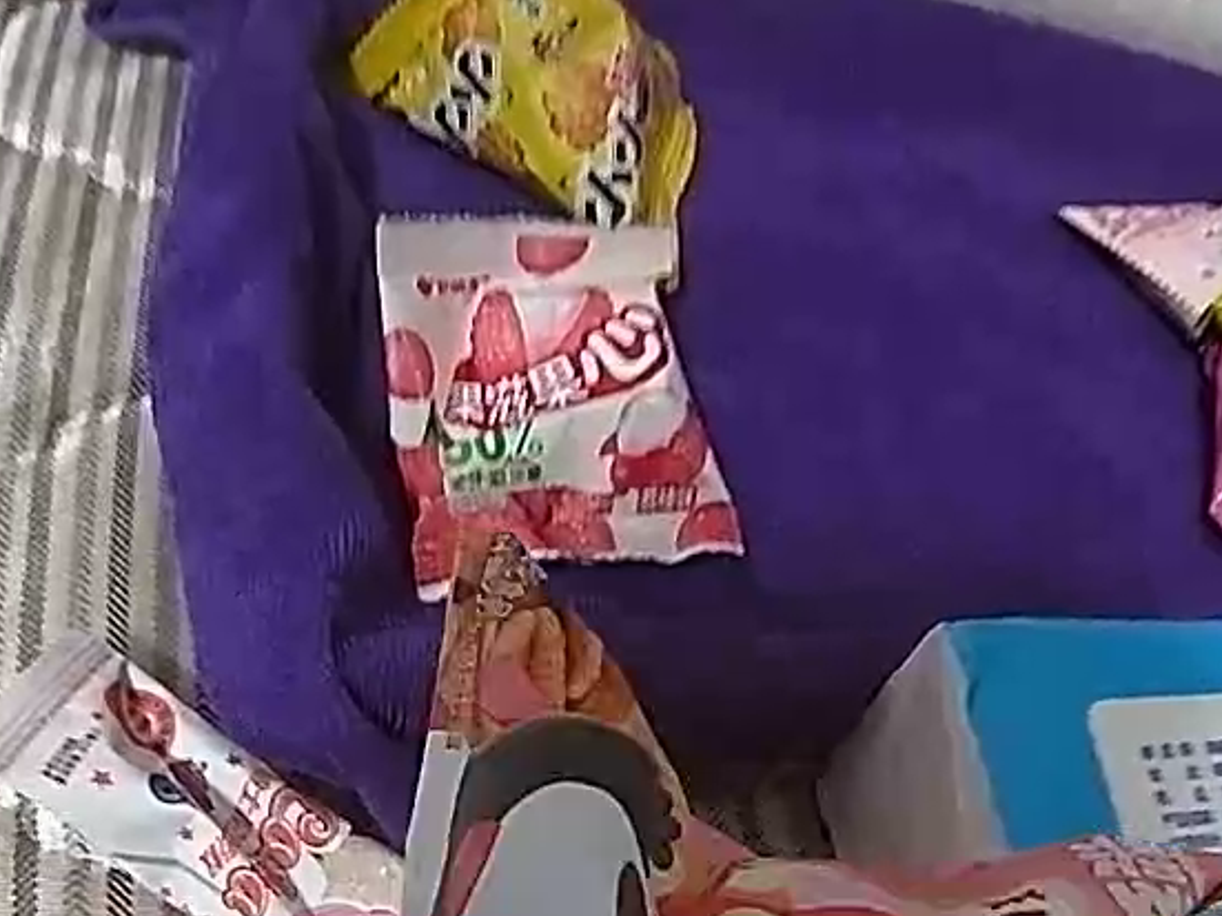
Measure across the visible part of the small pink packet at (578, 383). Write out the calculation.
Real span ≈ 5.5 cm
Edges: (390, 411), (682, 368)
Span in the image = √((682 − 390)² + (411 − 368)²) = 295 px
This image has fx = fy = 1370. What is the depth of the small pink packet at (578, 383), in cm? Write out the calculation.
Depth = focal length × real span / span in the image = 1370 × 5.5 / 295 = 25.5 cm
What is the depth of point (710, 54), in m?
0.33
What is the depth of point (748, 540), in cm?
26.9
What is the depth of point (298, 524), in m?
0.20
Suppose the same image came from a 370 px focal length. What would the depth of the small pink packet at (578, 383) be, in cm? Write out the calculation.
Depth = focal length × real span / span in the image = 370 × 5.5 / 295 = 6.9 cm
